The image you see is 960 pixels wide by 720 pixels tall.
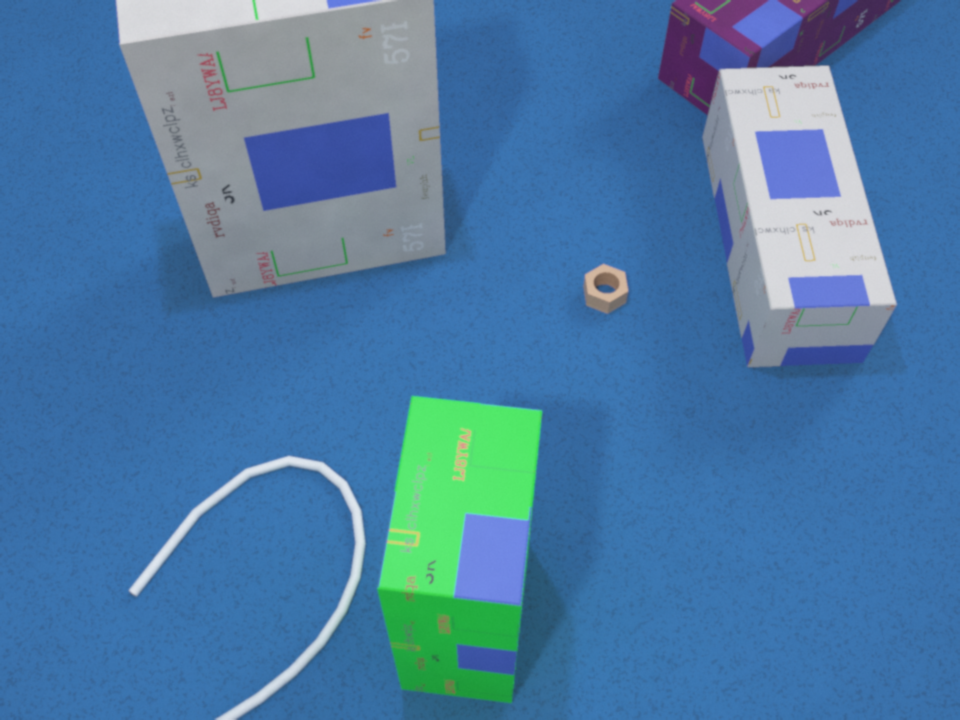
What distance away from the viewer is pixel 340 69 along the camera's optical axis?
57.4 centimetres

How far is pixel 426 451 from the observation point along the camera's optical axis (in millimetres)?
480

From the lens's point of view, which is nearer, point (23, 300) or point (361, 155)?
point (361, 155)

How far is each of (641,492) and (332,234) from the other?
0.808ft

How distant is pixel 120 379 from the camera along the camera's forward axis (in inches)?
26.90

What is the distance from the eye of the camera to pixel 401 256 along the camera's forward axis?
0.723 m

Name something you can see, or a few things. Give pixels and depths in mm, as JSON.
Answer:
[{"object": "nut", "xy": [606, 278], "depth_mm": 714}]

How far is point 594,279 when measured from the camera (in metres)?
0.707

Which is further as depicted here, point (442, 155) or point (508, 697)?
point (442, 155)

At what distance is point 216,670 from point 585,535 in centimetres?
21.5

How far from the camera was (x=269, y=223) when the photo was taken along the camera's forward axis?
66.5 cm

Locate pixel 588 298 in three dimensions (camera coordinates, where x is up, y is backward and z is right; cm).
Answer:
(3.9, -70.3, 6.9)

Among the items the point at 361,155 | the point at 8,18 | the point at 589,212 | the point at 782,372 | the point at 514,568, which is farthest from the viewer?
the point at 8,18

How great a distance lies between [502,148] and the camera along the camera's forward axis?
0.780m

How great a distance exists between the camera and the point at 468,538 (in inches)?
18.07

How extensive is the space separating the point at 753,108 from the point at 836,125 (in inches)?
2.08

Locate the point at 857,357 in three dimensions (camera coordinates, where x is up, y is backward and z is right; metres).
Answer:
(0.002, -0.682, 0.233)

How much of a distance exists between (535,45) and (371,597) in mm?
442
